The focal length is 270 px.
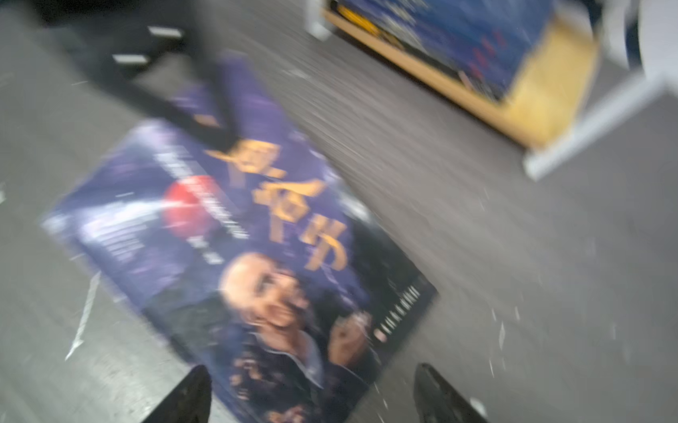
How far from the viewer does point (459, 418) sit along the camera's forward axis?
0.069 metres

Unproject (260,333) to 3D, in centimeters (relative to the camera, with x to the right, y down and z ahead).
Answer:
(-4.9, 7.2, 16.1)

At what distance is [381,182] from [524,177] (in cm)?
15.9

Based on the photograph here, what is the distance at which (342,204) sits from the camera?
190 mm

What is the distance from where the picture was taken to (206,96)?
6.03 inches

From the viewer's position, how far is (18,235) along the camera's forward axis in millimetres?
188

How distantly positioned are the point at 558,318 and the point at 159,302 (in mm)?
317

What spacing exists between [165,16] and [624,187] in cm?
45.2

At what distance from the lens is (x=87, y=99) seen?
9.67 inches

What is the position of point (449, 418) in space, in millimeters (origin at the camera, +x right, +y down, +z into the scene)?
(28, 50, 70)

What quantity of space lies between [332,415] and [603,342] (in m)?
0.247

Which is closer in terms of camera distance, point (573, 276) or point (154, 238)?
point (154, 238)

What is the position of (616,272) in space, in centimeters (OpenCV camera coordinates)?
(26.5, 5.5, 28.4)

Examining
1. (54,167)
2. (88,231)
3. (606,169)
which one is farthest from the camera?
(606,169)

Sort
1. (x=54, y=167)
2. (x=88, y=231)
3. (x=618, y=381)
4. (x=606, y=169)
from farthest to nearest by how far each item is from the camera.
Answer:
(x=606, y=169) > (x=618, y=381) > (x=54, y=167) > (x=88, y=231)

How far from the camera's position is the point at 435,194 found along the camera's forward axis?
27.9cm

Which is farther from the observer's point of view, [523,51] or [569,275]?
[569,275]

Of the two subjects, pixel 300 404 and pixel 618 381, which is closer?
pixel 300 404

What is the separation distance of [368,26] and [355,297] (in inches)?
10.29

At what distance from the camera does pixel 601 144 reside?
35.3 centimetres

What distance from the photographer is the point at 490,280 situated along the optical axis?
0.831 feet

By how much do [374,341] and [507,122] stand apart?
24.1 cm

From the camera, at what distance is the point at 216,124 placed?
0.514ft
